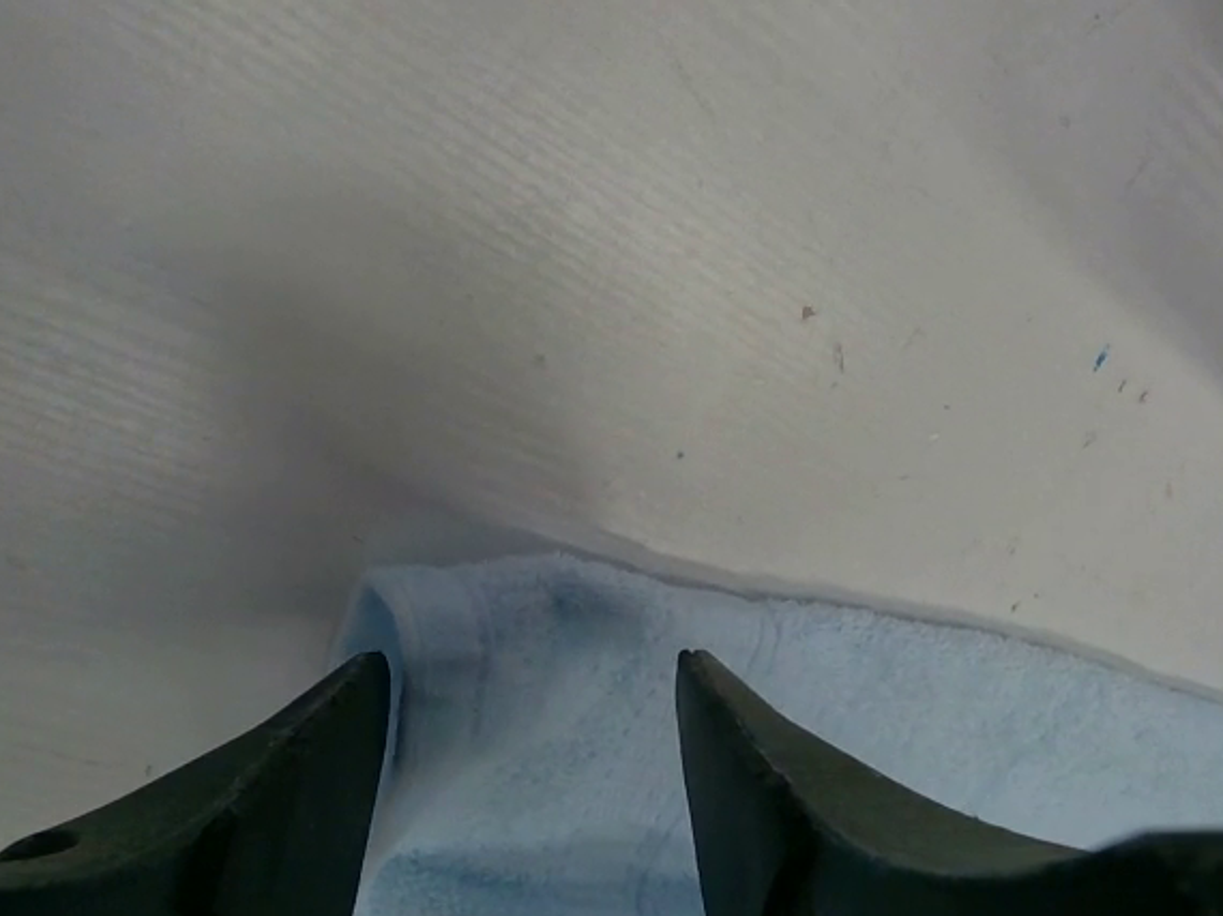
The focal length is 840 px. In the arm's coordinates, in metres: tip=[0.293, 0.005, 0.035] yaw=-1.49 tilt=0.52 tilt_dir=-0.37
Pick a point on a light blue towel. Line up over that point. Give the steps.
Light blue towel: pixel (531, 889)
Going straight down, the gripper lands at: (516, 617)
Error right in the picture: about 0.003 m
Error up in the picture: about -0.073 m
Picture right, in the arm's axes = (cos(yaw), sin(yaw)) = (cos(-1.49), sin(-1.49)) = (0.081, -0.997)
Picture up, in the arm's axes = (-sin(yaw), cos(yaw)) = (0.997, 0.081)
Move = error right * picture right + error up * picture up = 0.003 * (0.081, -0.997) + (-0.073) * (0.997, 0.081) = (-0.073, -0.009) m
New position = tip + move = (0.293, 0.005) + (-0.073, -0.009) = (0.220, -0.004) m
Distance to move = sqrt((-0.073)^2 + (-0.009)^2) = 0.074 m
Lined up to begin with (within 0.02 m)? 0.074 >= 0.02, so no
